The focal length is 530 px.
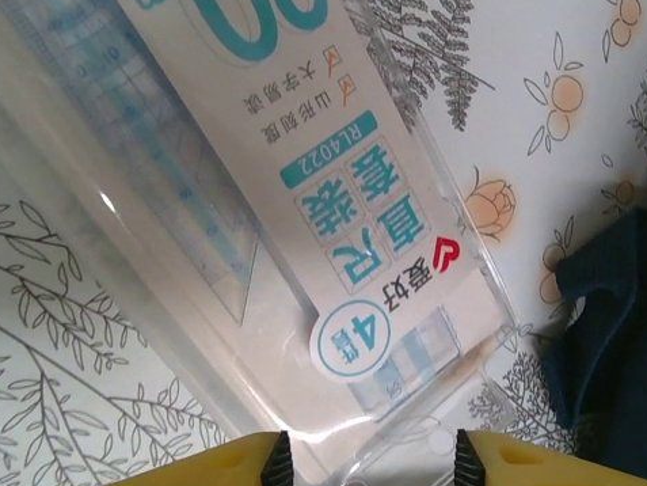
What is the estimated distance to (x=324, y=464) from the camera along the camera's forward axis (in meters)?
0.146

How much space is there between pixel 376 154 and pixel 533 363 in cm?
9.0

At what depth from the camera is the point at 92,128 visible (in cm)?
11.5

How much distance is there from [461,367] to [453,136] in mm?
69

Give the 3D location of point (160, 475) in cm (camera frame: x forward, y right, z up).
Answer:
(7.4, -2.3, -3.3)

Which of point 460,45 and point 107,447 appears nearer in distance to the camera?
point 107,447

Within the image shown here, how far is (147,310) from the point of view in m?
0.124

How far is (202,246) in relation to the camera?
126 millimetres

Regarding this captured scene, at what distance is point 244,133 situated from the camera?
0.414ft

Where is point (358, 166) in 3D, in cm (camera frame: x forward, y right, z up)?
(13.8, 0.9, 2.0)

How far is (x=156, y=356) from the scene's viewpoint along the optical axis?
0.126 meters

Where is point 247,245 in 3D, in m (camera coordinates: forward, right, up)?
(0.130, -0.018, -0.001)

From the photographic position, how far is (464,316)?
15.7cm

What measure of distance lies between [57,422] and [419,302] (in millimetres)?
94

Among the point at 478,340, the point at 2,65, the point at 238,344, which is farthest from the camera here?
the point at 478,340

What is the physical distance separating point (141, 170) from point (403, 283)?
7.3cm

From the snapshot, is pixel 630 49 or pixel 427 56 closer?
pixel 427 56

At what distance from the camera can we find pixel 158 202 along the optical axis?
12.1 centimetres

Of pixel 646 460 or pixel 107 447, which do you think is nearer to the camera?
pixel 107 447

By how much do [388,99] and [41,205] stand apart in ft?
0.277

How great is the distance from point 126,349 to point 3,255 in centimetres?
3.2

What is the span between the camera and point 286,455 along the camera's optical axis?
0.089 meters

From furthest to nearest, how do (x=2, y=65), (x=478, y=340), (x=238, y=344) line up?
(x=478, y=340), (x=238, y=344), (x=2, y=65)
